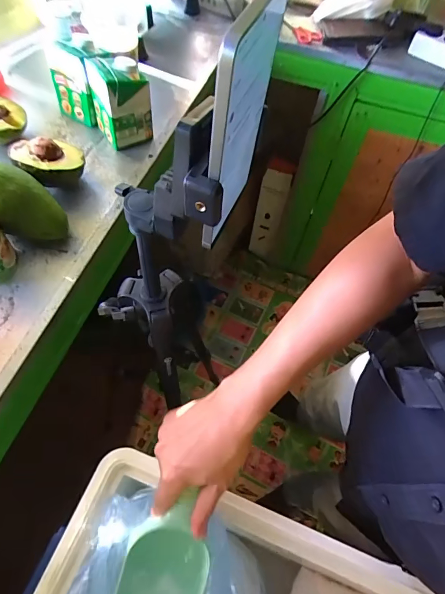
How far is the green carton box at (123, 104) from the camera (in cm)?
59.4
